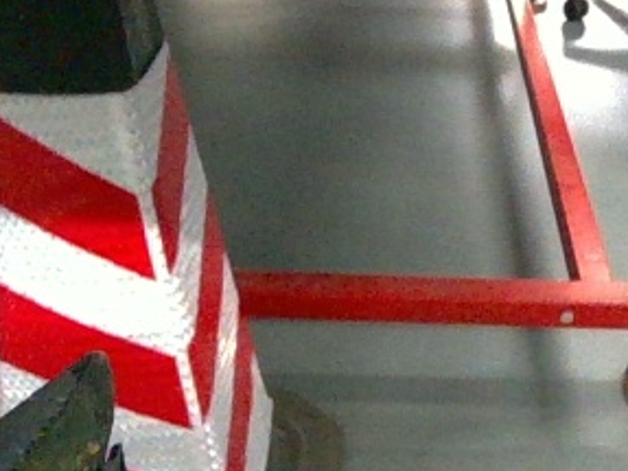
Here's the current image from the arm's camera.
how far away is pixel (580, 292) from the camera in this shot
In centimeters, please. Roughly 96.0 cm.
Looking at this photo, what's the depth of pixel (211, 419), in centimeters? Roughly 69.9 cm.
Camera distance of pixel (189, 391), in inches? Roughly 26.4 in.
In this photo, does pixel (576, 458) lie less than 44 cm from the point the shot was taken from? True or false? False.
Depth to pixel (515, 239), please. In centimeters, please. Roughly 128.2 cm.
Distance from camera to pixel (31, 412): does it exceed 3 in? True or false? True.
